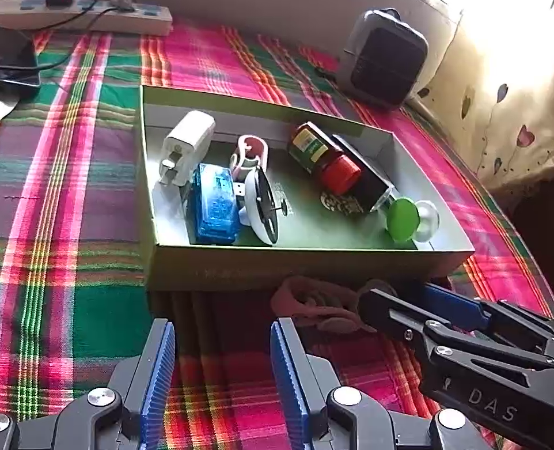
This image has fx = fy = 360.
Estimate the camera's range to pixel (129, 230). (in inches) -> ~7.0 in
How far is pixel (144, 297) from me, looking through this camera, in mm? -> ~158 mm
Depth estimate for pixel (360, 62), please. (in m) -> ~0.445 m
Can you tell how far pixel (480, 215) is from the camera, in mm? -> ~398 mm
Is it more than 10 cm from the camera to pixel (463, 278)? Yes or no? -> Yes
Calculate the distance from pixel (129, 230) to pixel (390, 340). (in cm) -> ~16.6 cm
